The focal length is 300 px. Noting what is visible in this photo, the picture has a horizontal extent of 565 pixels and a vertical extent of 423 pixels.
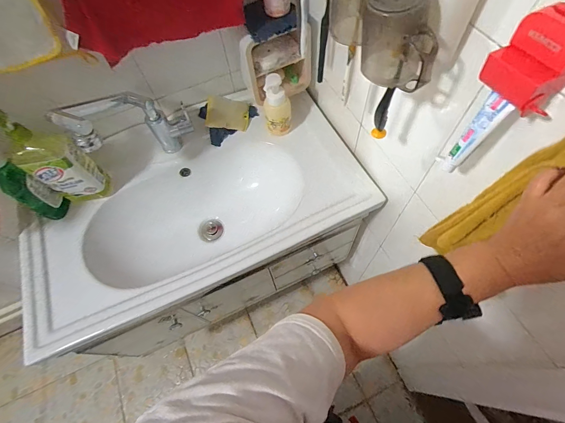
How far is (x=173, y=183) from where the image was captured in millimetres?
821

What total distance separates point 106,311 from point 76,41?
0.514 m

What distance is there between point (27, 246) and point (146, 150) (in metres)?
0.377

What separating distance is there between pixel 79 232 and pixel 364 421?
3.884 feet

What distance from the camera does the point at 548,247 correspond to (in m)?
0.295

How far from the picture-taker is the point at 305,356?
0.280m

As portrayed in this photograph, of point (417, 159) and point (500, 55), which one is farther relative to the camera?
point (417, 159)

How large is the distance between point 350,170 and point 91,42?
600 mm

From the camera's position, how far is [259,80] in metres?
0.726

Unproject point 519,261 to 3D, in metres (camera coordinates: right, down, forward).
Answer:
(0.244, 0.052, 0.312)

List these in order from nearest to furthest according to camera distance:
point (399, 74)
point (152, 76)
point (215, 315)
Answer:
point (399, 74)
point (152, 76)
point (215, 315)

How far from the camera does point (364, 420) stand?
1.164 m

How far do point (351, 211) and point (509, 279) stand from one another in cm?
38.5

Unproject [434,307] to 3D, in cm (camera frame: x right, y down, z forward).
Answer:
(16.9, 10.7, 33.7)

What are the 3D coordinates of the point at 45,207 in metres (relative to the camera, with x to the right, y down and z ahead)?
(-0.561, -0.009, 0.716)

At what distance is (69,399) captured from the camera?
123.9 cm

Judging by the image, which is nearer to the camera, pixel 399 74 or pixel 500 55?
pixel 500 55

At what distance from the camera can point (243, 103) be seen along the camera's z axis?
0.825 m

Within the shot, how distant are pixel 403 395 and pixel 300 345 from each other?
1.167 meters

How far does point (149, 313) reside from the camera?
24.54 inches

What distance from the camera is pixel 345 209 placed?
0.689 meters

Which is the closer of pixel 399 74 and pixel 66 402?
pixel 399 74

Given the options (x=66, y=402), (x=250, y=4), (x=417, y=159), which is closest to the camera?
(x=417, y=159)
